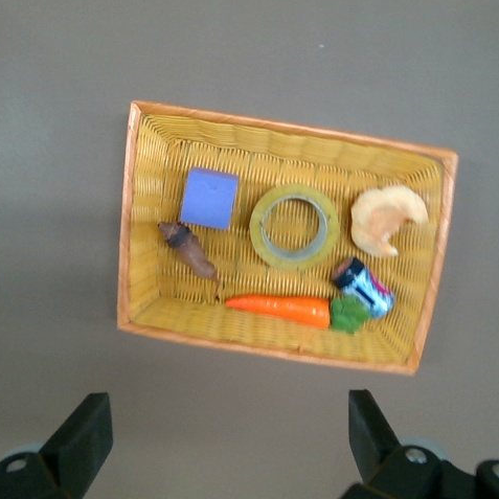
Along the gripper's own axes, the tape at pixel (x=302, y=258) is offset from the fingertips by 7.3 centimeters to the right, 0.5 centimeters up and 36.4 centimeters forward.
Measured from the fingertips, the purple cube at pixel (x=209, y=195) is 34.8 centimeters away.
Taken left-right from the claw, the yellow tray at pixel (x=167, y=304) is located 10.8 centimeters to the left.
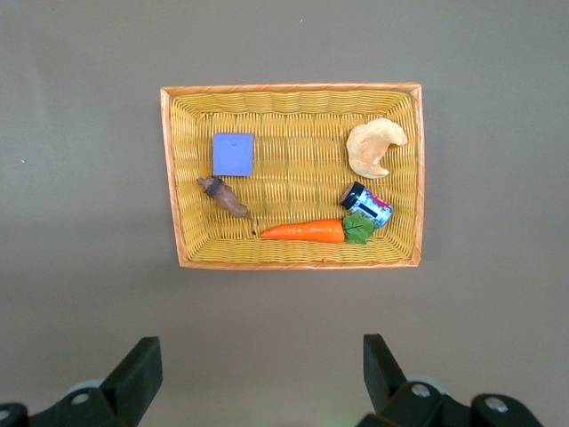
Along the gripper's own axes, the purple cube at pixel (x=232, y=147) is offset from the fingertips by 6.9 centimeters to the left, 12.0 centimeters up and 38.1 centimeters forward.
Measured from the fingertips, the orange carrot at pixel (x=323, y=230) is 42.0 centimeters away.
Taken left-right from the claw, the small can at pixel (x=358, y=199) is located 13.0 centimeters to the right.
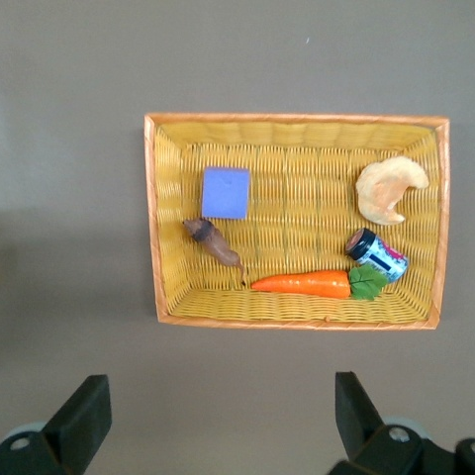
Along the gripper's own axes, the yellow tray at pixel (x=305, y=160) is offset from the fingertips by 9.5 centimeters to the right, 12.6 centimeters up and 40.4 centimeters forward.
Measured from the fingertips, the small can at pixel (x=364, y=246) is 40.3 centimeters away.
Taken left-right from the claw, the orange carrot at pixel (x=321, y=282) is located 11.7 centimeters to the right.
